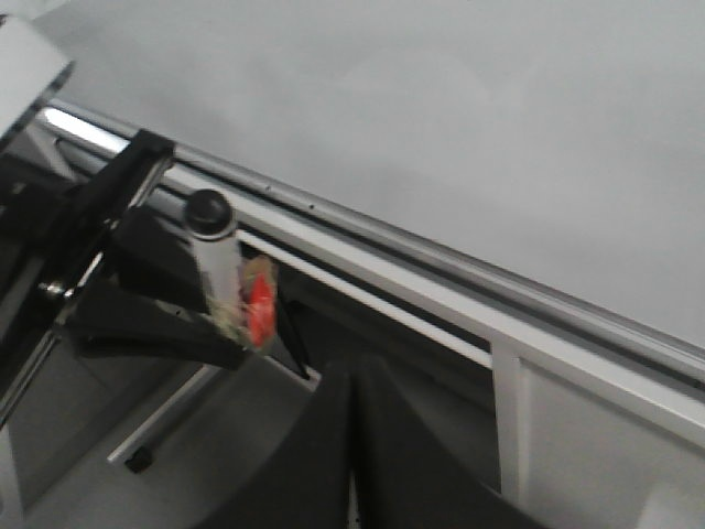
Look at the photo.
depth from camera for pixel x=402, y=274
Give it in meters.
0.379 m
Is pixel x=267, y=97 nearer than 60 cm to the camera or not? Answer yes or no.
yes
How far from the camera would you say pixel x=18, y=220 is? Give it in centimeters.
19.9 cm
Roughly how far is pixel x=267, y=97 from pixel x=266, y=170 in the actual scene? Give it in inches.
3.0 in
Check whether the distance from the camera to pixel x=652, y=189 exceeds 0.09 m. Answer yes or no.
yes
